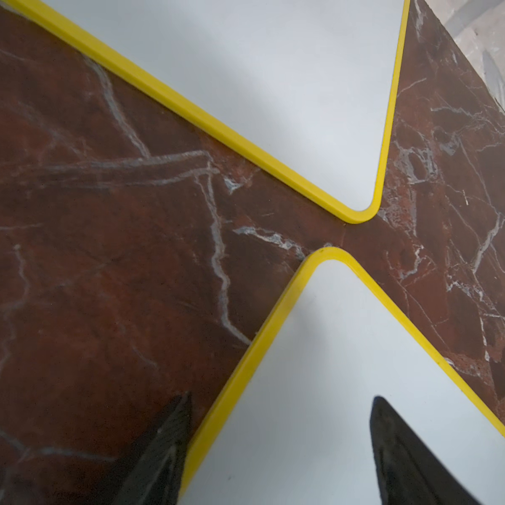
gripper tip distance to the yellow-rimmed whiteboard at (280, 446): 2.5 centimetres
